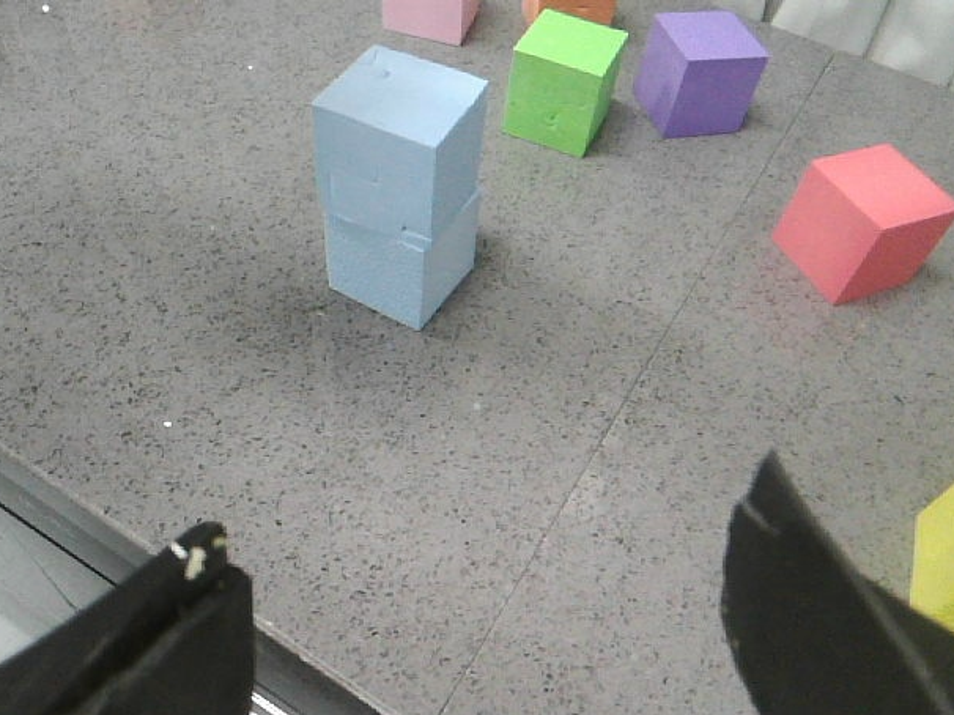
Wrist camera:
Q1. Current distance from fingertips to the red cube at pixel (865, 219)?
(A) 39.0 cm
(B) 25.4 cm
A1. (A) 39.0 cm

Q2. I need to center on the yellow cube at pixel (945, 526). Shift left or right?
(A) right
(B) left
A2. (A) right

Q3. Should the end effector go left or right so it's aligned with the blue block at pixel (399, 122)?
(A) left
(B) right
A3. (A) left

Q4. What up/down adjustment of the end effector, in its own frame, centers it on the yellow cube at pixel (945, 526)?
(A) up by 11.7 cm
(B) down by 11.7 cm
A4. (B) down by 11.7 cm

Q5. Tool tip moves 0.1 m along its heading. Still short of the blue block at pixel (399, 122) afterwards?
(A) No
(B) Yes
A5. (B) Yes

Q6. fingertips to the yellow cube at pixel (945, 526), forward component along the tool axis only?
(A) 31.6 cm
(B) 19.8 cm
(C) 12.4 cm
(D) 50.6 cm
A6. (B) 19.8 cm

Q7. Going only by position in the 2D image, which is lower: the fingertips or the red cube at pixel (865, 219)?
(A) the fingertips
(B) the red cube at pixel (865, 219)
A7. (A) the fingertips

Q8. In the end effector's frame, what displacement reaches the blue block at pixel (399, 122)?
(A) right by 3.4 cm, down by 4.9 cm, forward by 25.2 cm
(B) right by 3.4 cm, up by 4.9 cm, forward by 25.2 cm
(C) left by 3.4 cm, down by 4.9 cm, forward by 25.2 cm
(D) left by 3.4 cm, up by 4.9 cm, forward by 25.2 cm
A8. (D) left by 3.4 cm, up by 4.9 cm, forward by 25.2 cm

